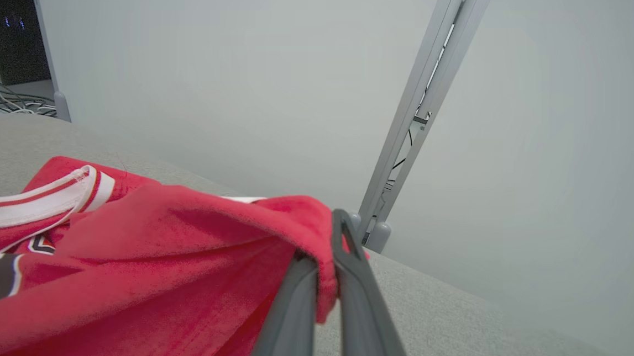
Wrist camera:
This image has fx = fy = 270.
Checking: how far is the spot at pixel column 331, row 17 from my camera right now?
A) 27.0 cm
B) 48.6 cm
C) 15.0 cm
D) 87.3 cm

B

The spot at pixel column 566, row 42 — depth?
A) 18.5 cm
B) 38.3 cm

B

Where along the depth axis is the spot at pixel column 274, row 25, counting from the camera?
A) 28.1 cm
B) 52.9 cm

B

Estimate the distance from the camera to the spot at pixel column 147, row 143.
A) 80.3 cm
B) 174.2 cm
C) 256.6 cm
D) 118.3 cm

A

